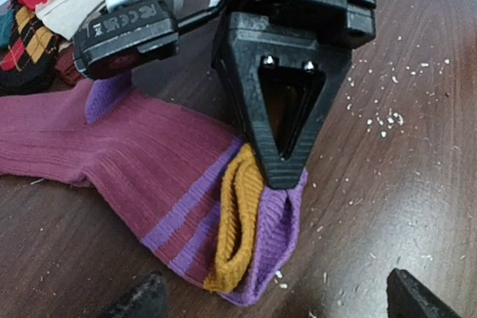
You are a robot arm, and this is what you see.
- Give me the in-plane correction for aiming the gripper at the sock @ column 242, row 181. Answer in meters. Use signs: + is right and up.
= (-0.017, 0.011)
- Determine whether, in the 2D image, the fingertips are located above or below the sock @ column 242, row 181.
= below
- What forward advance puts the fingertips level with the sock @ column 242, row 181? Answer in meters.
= 0.051
